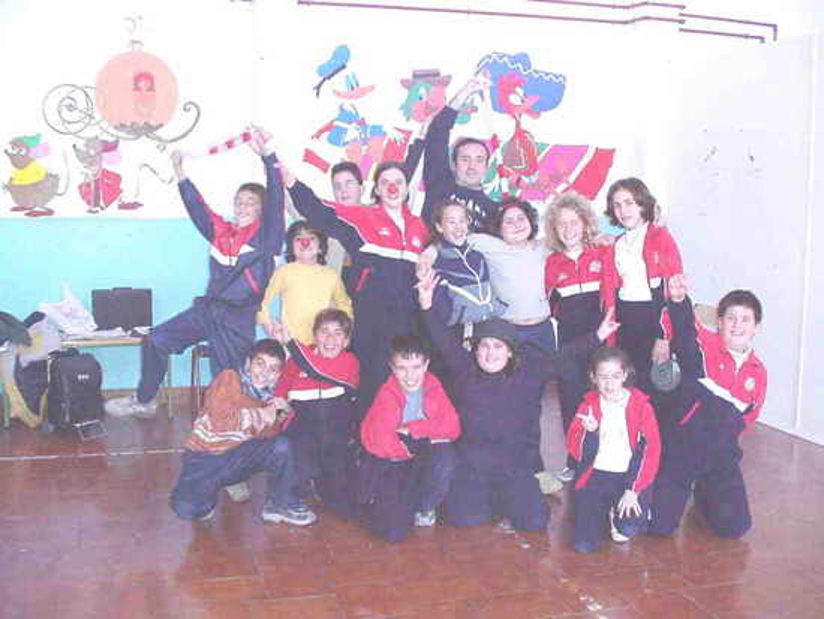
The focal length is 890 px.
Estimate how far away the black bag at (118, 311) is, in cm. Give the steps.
Endpoints: (91, 308), (152, 308)
True span ≈ 35.6 cm
Apparent span = 152 − 91 = 61 px
Depth = focal length × true span / apparent span = 890 × 35.6 / 61 = 519.4 cm
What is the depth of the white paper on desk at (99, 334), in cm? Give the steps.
Endpoints: (62, 336), (126, 332)
True span ≈ 36.2 cm
Apparent span = √((126 − 62)² + (336 − 332)²) = 64 px
Depth = focal length × true span / apparent span = 890 × 36.2 / 64 = 503.4 cm
